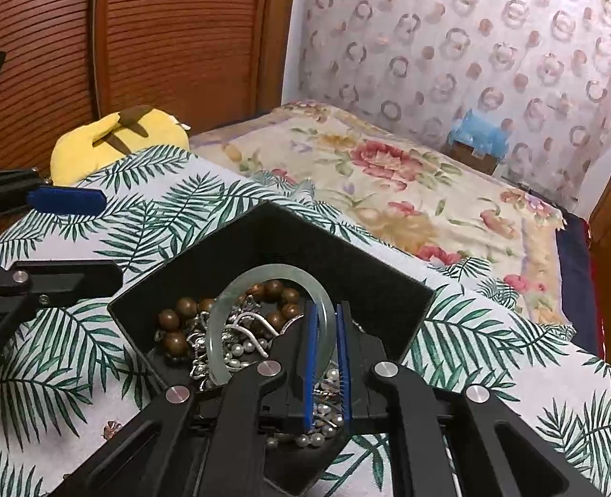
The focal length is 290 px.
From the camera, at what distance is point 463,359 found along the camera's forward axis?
17.8 cm

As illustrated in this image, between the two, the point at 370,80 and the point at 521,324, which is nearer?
the point at 521,324

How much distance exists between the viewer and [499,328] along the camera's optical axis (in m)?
0.193

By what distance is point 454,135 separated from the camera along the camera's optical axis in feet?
5.244

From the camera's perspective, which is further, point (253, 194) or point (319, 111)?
point (319, 111)

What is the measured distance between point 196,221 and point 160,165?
0.139 m

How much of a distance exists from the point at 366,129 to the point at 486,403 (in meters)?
1.315

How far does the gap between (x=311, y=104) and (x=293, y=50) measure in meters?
0.992

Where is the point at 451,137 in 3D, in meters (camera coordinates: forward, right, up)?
(1.617, 0.921, 0.706)

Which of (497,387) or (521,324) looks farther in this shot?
(521,324)

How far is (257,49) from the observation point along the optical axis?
3.457 feet

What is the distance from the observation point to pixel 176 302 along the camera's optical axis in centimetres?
16.8

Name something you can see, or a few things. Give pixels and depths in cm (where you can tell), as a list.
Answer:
- pale green jade bangle (276,275)
- yellow plush toy (113,136): 54.4 cm
- black box (214,260): 18.3 cm

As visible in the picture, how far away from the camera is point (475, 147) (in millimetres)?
1488

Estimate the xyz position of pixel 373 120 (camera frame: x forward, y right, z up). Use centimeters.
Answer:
(190.7, 47.4, 90.3)

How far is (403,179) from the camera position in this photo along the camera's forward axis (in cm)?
95.3

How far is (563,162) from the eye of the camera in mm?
1256

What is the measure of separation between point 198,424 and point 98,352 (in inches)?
6.03
